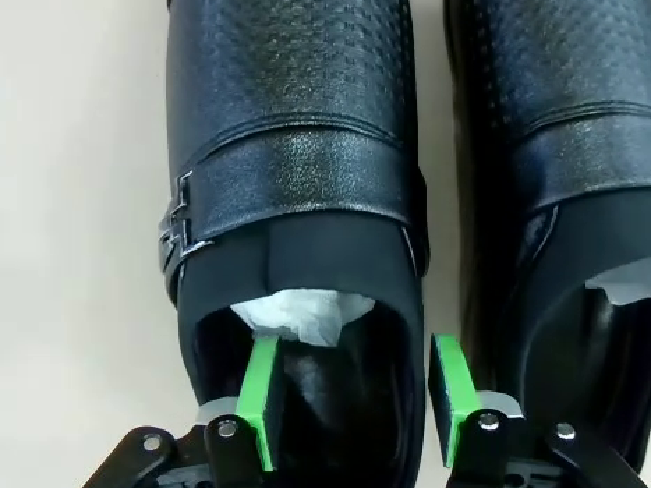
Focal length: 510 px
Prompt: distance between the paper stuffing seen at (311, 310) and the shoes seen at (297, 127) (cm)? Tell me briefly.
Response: Around 4.8 centimeters, point to point.

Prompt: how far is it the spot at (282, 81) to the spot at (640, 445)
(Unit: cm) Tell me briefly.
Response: Roughly 17.1 centimeters in a straight line.

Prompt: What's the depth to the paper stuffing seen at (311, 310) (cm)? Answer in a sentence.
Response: Its depth is about 13.6 centimeters.

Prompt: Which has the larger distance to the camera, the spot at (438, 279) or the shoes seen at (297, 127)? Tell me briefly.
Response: Probably the spot at (438, 279).

